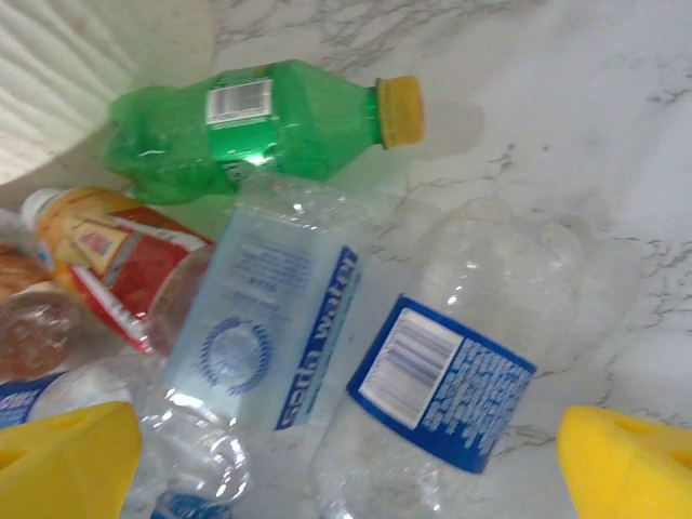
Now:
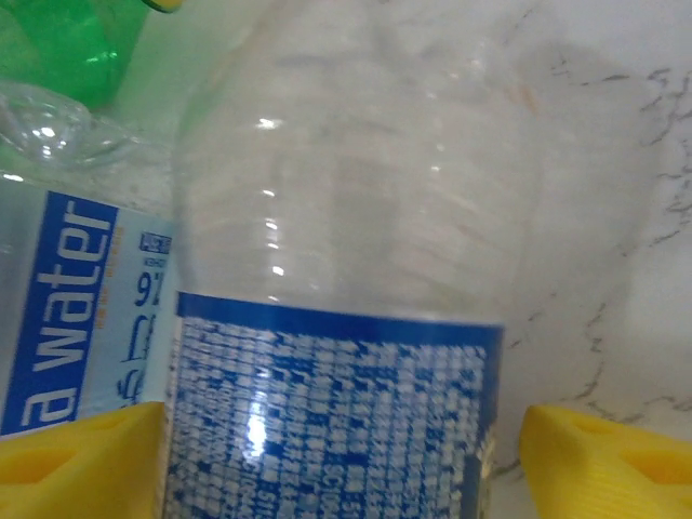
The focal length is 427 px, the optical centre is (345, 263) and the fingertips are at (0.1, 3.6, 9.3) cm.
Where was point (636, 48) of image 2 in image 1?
[644, 226]
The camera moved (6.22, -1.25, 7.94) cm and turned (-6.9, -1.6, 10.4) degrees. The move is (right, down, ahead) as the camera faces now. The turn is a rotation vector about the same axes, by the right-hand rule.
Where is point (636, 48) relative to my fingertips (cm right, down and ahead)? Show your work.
Same point in image 1: (644, 226)
Lens distortion: small
Corrected for the turn = (644, 226) rotated by (6.9, 1.6, -10.4) degrees = (653, 115)
Parallax in y = 115 - 48 = 67 px
Pixels from centre = 115 - 263 = -148 px
Depth = (focal length * move down - pixels from centre * move ahead) / parallax = (427 * (-1.25) - (-148) * 7.94) / 67 = (-533.75 - (-1175.12)) / 67 = 641.37 / 67 = 9.6 cm
Right of the camera = (x - centre x) * depth / focal length = (636 - 345) * 9.6 / 427 = 6.5 cm
Down from the camera = (y - centre y) * depth / focal length = (48 - 263) * 9.6 / 427 = -4.8 cm
From the fingertips = (right, down, depth) - fingertips = (6.5, -4.8, 9.6) - (0.1, 3.6, 9.3) = (6.4, -8.4, 0.3) cm
Between the fingers? no
